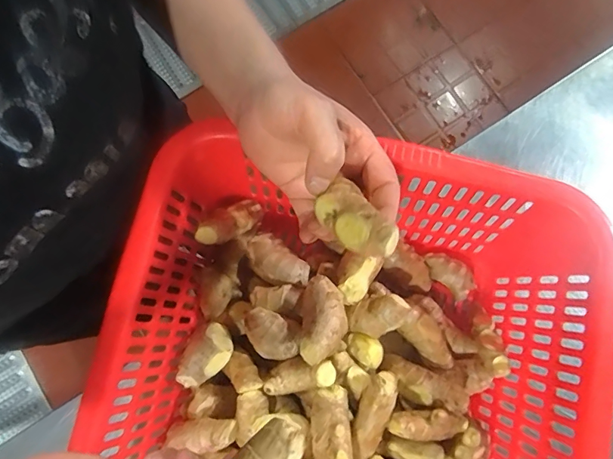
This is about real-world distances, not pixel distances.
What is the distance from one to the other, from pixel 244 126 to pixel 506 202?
0.20m

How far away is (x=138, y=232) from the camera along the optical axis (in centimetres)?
31.6

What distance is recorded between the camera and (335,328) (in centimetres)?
34.8

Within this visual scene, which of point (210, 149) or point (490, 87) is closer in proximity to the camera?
point (210, 149)

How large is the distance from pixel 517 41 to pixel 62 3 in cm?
147.2

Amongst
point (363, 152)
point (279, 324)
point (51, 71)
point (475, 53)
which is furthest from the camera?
point (475, 53)

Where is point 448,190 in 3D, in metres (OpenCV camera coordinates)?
(0.106, -0.029, 0.335)

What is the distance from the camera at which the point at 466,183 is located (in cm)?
32.3

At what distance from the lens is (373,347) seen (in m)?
0.37

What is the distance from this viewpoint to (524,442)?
0.34 m

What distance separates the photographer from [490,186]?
323mm

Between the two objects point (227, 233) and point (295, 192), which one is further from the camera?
point (227, 233)

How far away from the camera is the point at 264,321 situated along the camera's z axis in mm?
363

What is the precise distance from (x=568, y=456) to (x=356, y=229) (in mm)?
223

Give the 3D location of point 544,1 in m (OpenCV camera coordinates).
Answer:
(0.727, -0.698, 1.376)

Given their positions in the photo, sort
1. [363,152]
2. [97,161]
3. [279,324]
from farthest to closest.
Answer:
[279,324], [363,152], [97,161]

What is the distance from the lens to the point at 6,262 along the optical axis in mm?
251

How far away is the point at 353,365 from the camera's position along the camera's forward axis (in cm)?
37.2

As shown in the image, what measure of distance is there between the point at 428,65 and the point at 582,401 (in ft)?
4.12

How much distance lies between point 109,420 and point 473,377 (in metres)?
0.29

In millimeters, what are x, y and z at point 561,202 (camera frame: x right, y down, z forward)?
(179, -19, 317)

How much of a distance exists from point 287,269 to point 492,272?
0.19m

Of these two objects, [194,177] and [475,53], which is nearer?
[194,177]
